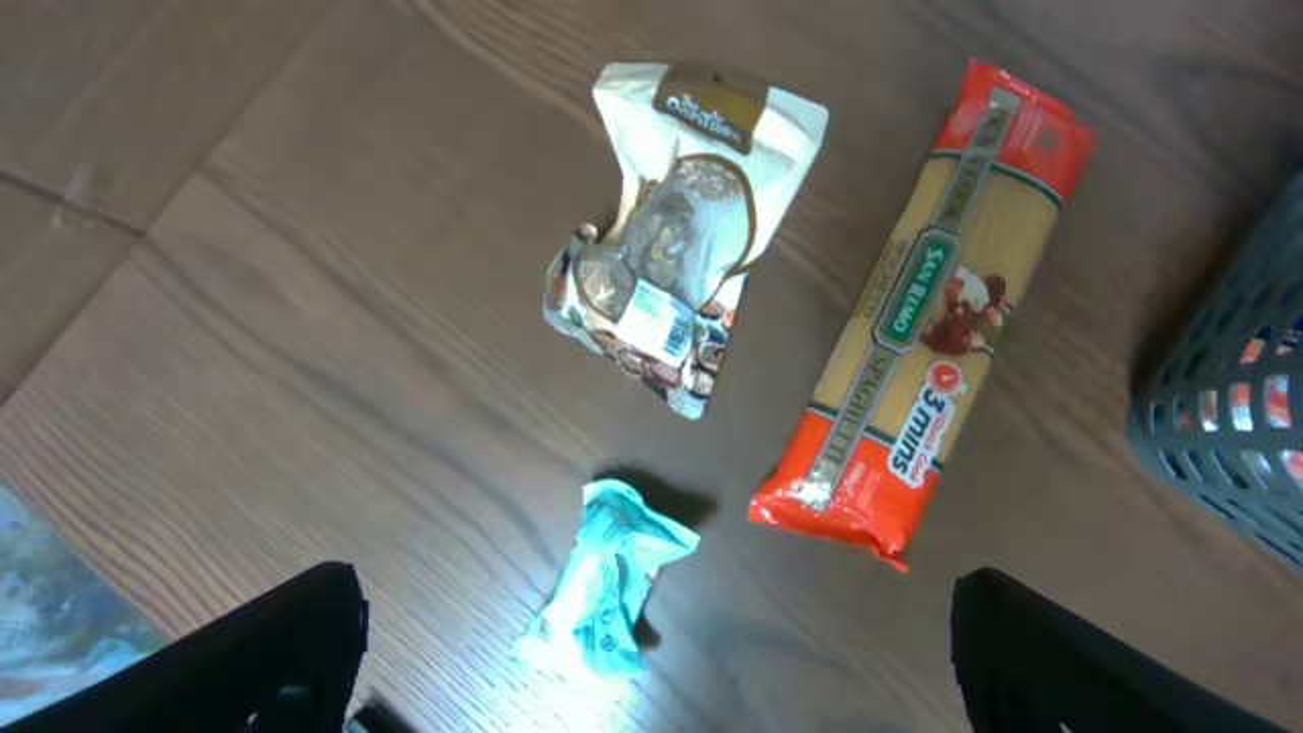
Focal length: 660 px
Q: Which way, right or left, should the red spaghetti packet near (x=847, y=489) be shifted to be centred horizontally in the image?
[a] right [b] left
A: b
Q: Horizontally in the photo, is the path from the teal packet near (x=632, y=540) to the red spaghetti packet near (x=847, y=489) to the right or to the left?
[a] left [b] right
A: b
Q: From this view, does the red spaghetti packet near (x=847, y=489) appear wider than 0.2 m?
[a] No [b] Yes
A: a
